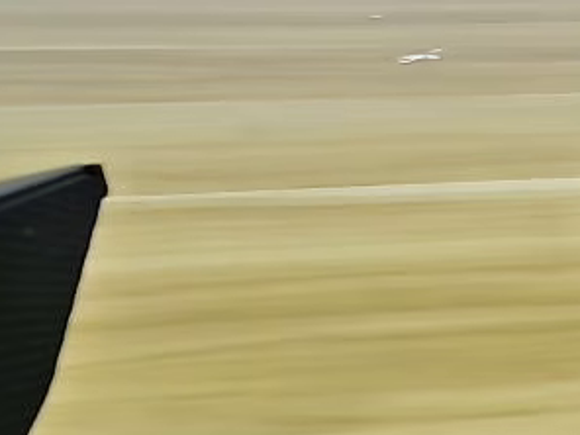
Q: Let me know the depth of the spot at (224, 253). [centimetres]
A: 23.8 centimetres.
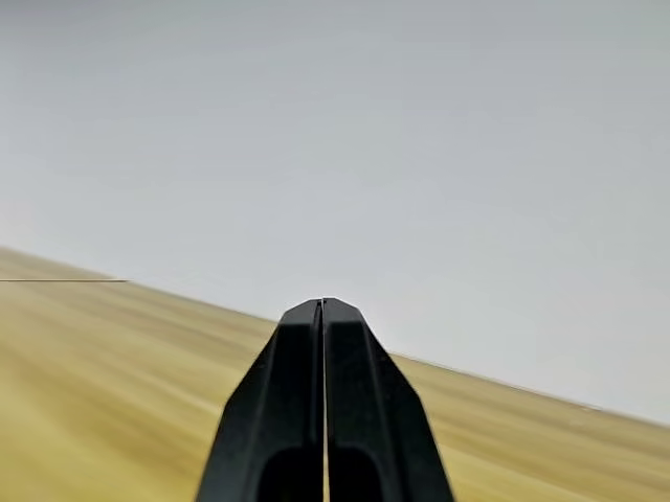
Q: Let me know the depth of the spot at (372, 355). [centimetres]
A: 6.9 centimetres.
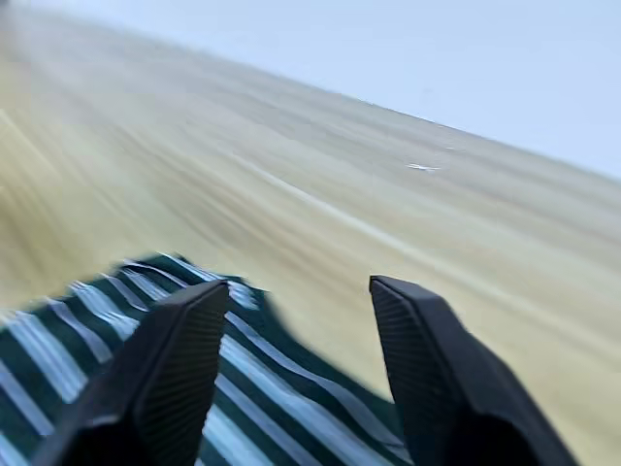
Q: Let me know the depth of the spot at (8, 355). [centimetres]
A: 15.8 centimetres.
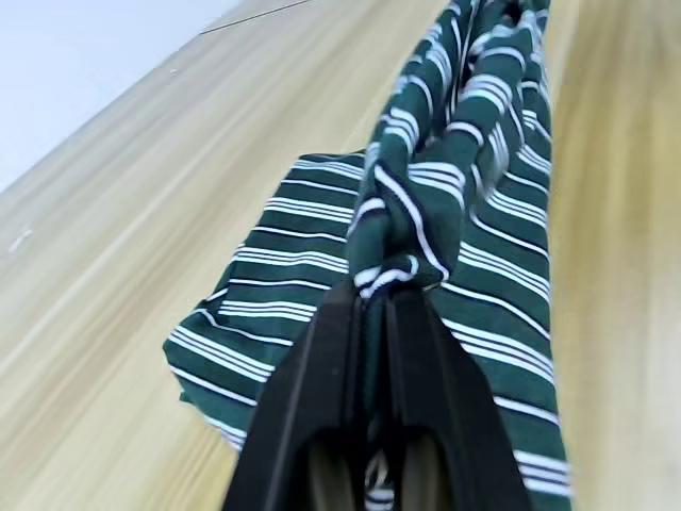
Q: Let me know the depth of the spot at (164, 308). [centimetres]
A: 24.1 centimetres.
